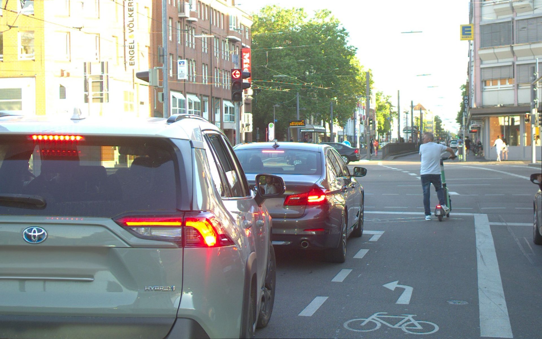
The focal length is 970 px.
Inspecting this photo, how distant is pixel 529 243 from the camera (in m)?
14.5

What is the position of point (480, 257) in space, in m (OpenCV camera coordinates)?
(2.79, 1.19, 12.78)

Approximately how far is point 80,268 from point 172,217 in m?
0.46

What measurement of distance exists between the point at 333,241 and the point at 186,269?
682 centimetres

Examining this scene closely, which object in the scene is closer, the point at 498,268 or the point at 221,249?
the point at 221,249

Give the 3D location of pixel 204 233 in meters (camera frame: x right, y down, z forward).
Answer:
(-0.29, 0.31, 4.40)

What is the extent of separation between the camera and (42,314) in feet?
14.0

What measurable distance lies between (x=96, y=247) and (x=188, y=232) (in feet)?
1.33

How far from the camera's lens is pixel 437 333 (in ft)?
26.0

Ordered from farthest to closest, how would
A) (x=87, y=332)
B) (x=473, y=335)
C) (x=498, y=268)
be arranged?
(x=498, y=268)
(x=473, y=335)
(x=87, y=332)

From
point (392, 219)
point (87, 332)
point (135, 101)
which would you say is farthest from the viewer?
point (135, 101)

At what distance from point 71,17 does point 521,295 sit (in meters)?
64.1

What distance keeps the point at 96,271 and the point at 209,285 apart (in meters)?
0.50

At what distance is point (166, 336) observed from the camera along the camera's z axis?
4268 millimetres

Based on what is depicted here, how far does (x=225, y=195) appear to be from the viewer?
17.0 feet

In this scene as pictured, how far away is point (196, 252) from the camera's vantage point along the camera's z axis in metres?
4.33

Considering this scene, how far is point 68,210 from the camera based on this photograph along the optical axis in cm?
432

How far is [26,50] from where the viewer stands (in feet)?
230

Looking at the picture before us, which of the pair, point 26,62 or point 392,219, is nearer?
point 392,219

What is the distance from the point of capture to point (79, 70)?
70.9 meters

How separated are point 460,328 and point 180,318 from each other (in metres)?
4.42

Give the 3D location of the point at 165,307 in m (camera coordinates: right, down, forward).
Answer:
(-0.46, 0.62, 4.29)
